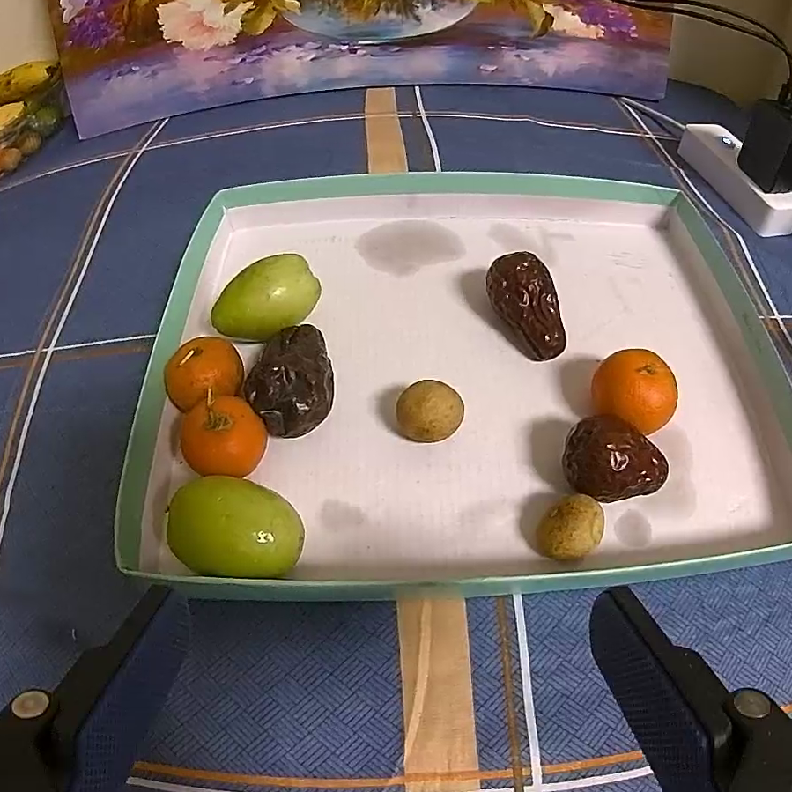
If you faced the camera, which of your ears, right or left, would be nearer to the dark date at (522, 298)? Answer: Left.
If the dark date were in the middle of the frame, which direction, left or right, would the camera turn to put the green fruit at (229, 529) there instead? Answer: Left.
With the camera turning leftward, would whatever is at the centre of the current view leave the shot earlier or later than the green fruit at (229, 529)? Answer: Earlier.
